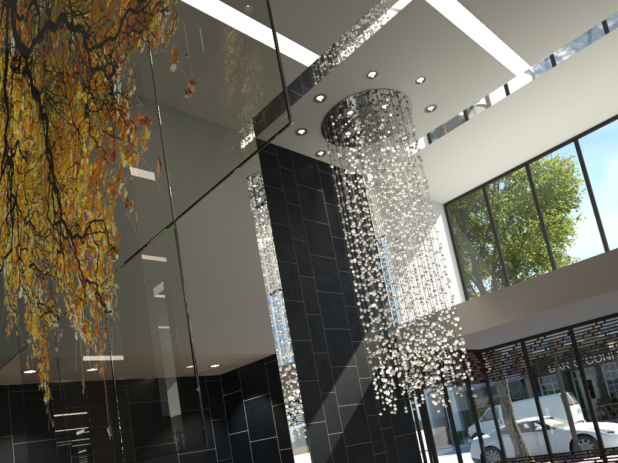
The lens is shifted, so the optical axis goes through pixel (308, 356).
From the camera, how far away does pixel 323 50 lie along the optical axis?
5.93 metres

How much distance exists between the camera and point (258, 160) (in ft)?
23.8

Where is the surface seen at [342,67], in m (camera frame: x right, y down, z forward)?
(0.40, -3.48, 6.26)

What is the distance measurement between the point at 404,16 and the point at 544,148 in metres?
4.70

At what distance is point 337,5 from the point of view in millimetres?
5338

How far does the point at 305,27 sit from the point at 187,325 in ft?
18.0

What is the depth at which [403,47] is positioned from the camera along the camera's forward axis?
6.11 m

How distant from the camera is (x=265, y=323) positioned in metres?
6.62

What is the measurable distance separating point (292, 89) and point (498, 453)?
7245 mm

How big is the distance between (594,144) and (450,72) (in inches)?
142

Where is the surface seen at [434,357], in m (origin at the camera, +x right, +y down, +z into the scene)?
(1.56, 0.02, 6.44)

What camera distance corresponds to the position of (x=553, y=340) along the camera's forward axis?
9.24 meters

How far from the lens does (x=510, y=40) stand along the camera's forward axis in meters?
6.32

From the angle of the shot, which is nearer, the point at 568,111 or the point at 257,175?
the point at 257,175

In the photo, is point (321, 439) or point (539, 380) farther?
point (539, 380)

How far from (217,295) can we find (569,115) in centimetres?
639

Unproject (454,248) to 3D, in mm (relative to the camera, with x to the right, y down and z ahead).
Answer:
(2971, -2198, 10609)

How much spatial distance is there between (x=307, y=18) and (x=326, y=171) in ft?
9.56

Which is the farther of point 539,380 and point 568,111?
point 539,380

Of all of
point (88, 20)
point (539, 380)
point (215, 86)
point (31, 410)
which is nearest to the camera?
point (215, 86)

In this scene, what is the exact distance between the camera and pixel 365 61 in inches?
245

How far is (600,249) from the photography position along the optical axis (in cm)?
869

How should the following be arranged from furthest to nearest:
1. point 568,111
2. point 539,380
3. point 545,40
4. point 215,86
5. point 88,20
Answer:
point 539,380, point 568,111, point 545,40, point 88,20, point 215,86
